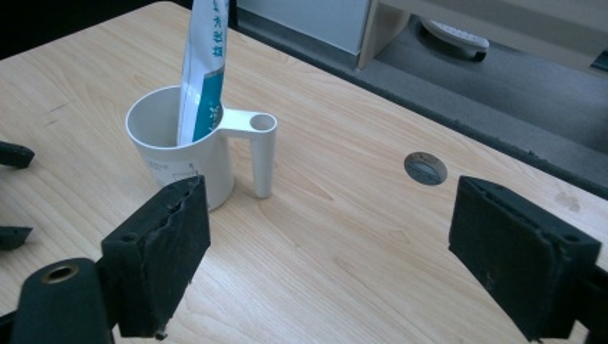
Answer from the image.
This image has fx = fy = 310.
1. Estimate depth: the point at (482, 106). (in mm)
1435 mm
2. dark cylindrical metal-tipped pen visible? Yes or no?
No
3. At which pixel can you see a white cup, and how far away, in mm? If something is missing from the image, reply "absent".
(182, 154), 228 mm
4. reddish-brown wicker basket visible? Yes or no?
No
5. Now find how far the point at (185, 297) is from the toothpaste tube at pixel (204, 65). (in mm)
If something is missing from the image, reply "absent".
186 mm
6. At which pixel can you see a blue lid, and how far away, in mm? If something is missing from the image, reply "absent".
absent
